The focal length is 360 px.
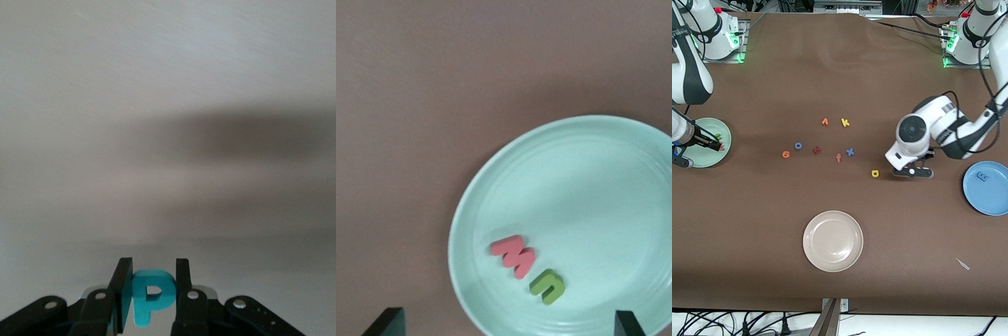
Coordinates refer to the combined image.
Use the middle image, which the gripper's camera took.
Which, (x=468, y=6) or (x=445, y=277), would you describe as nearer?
(x=468, y=6)

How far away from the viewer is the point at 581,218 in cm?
26.3

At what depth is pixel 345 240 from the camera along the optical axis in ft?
0.877

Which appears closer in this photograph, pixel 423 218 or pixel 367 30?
pixel 367 30

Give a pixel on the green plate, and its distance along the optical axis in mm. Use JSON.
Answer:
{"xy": [653, 195], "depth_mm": 259}

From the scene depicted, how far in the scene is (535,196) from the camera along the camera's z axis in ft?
0.843

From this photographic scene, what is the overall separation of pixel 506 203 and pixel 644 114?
118 millimetres

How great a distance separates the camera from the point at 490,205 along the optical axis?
0.256m

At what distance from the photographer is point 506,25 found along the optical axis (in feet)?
0.771

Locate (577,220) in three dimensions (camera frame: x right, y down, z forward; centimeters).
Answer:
(5.6, 4.0, 26.3)

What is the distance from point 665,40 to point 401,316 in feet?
0.764

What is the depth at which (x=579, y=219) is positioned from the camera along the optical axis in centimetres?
26.3

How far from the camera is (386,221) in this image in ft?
0.869

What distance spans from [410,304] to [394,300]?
1.3 centimetres

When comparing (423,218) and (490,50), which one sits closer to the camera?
(490,50)

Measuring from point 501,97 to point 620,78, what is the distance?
83 millimetres

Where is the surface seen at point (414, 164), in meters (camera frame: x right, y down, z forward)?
(-0.062, -0.002, 0.255)

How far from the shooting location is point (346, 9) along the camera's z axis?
230 millimetres
